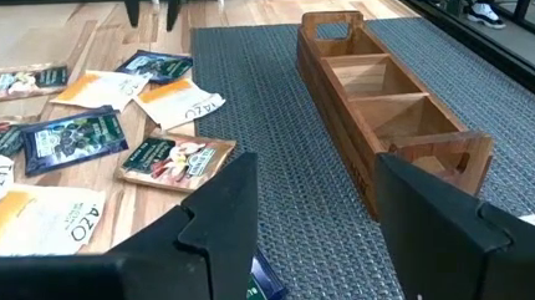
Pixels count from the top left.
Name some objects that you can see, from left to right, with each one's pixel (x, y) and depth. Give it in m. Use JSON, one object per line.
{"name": "dark blue packet", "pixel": [69, 141], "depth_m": 0.340}
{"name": "white orange packet", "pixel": [93, 89], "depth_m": 0.416}
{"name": "dark blue packet", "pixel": [161, 67], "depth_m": 0.462}
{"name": "brown food packet", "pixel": [176, 162], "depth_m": 0.319}
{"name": "white orange packet", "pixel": [179, 102], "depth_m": 0.398}
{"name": "wooden compartment box", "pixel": [370, 103], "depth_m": 0.324}

